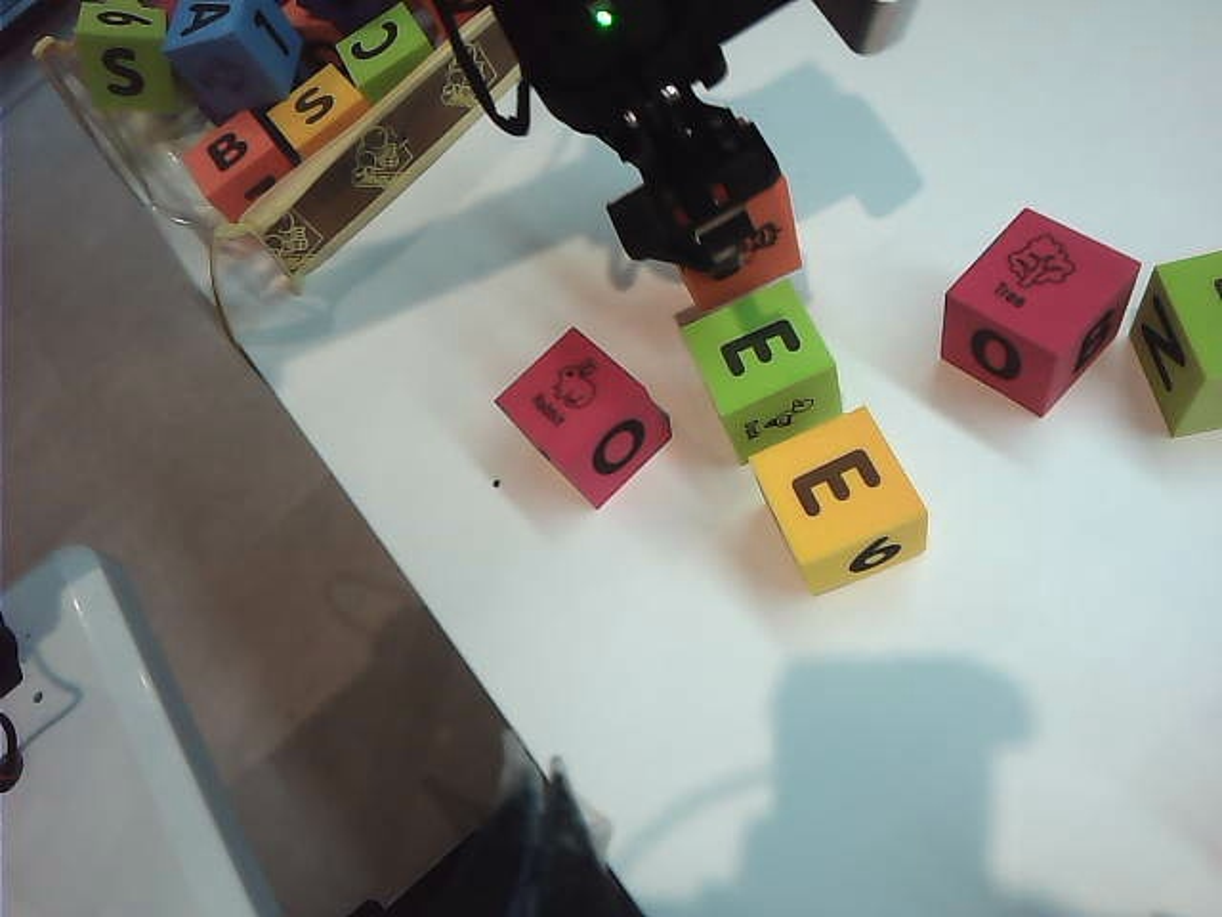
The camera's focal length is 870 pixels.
Prompt: Distance between the lime-green block at 766,363 and the yellow cube at 850,514 please
Reply in plain English.
Response: distance from the lime-green block at 766,363 to the yellow cube at 850,514 is roughly 7.4 cm

Prompt: Not the length, the width: how wide is the red block at 1037,306? Reply in plain English.
Response: For the red block at 1037,306, the width is 6.4 cm.

Prompt: How wide is the yellow cube at 850,514, so I know how far to open the claw? Reply in plain English.
Response: In reality, the yellow cube at 850,514 is 5.0 cm wide.

